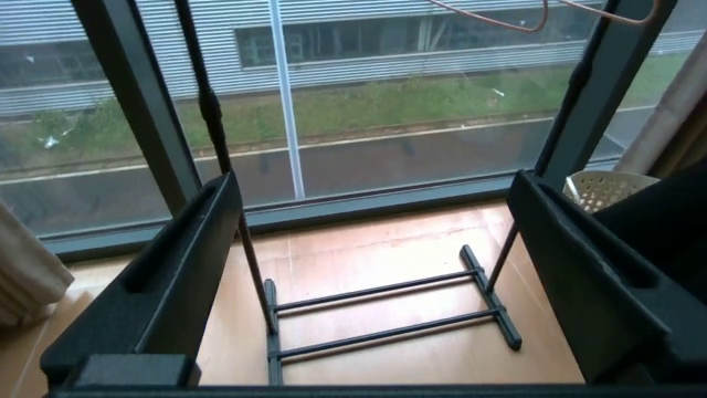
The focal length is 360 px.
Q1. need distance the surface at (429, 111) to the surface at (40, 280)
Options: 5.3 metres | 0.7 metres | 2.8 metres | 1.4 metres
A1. 1.4 metres

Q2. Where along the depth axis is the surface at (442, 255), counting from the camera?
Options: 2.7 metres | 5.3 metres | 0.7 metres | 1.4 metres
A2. 1.4 metres

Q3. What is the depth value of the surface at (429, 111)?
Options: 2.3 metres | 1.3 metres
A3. 1.3 metres

